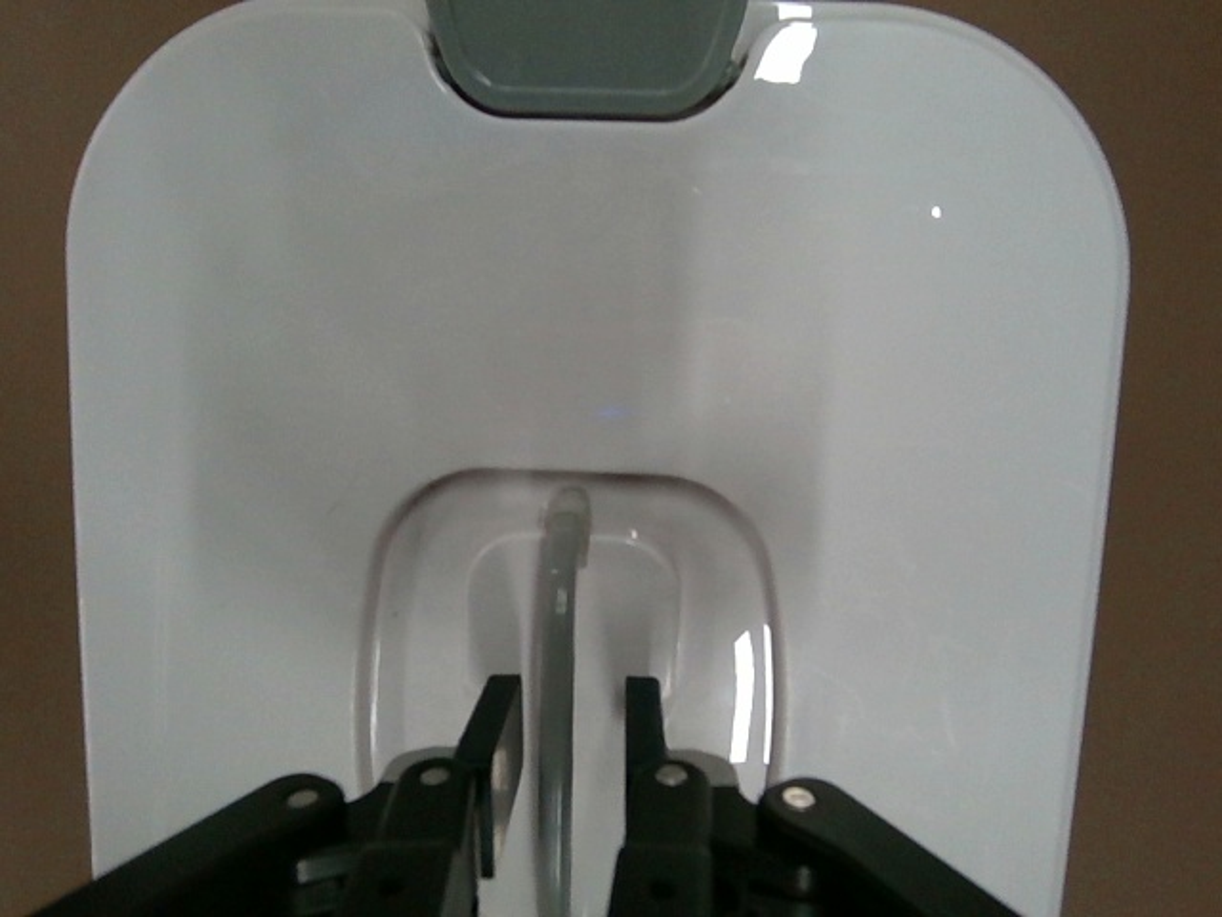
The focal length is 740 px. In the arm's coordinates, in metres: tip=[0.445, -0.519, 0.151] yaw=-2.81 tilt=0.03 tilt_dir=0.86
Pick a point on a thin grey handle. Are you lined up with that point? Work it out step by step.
Thin grey handle: at (560, 652)
Going straight down, the gripper lands at: (570, 746)
Gap right in the picture ≈ -0.002 m
Gap up in the picture ≈ 0.023 m
Picture right, in the arm's axes = (cos(yaw), sin(yaw)) = (cos(-2.81), sin(-2.81)) = (-0.946, -0.326)
Picture up, in the arm's axes = (-sin(yaw), cos(yaw)) = (0.326, -0.946)
Move = gap right × picture right + gap up × picture up = -0.002 × (-0.946, -0.326) + 0.023 × (0.326, -0.946) = (0.009, -0.021) m
Target = tip + move = (0.445, -0.519) + (0.009, -0.021) = (0.454, -0.540) m
Length of the move = √(0.009² + (-0.021)²) = 0.023 m
Lined up (within 0.02 m)? 0.023 ≥ 0.02, so no
